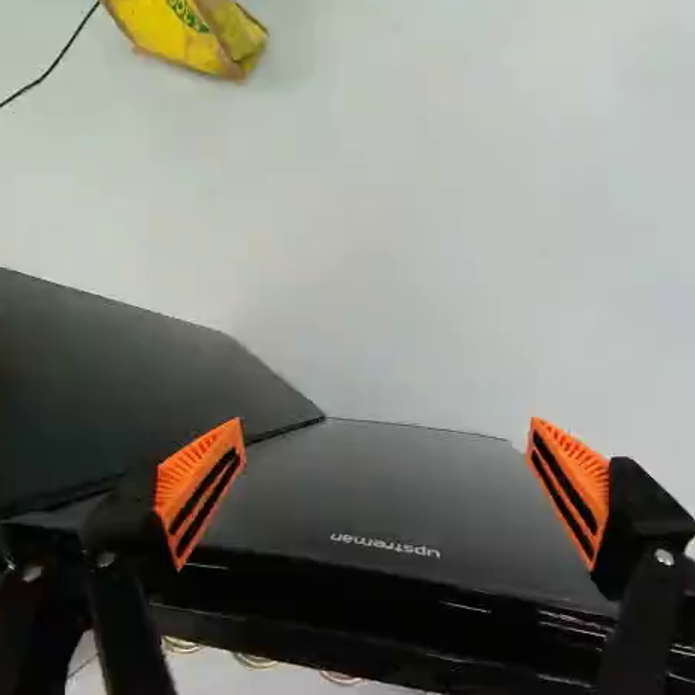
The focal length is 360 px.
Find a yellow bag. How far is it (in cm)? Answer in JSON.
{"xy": [179, 21], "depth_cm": 100.9}
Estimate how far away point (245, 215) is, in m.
1.08
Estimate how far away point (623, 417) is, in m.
0.91
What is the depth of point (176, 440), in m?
0.39
